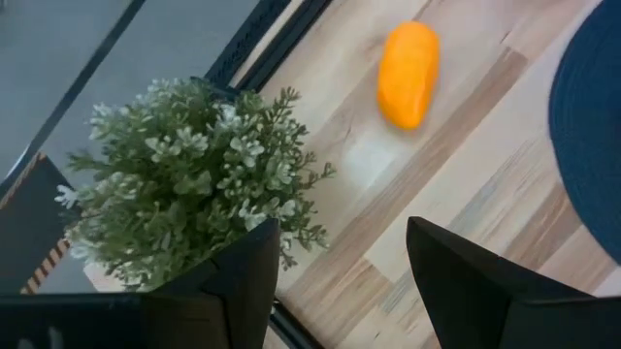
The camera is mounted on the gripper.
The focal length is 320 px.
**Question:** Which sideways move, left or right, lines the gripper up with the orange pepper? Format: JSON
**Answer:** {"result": "right"}

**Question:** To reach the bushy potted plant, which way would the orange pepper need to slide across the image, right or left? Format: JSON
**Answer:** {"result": "left"}

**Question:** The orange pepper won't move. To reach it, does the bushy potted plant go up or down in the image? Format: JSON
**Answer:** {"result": "up"}

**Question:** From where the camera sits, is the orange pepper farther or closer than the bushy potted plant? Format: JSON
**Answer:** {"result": "farther"}

